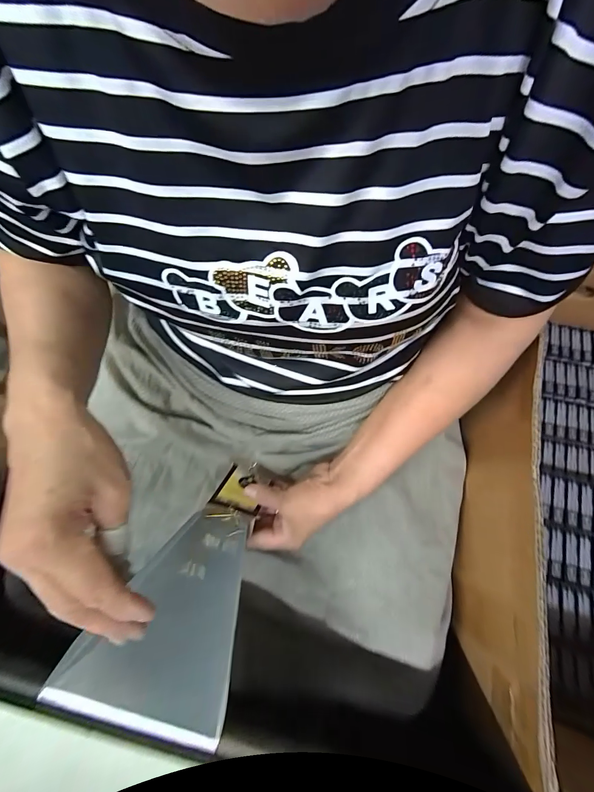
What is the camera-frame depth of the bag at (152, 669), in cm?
29.0
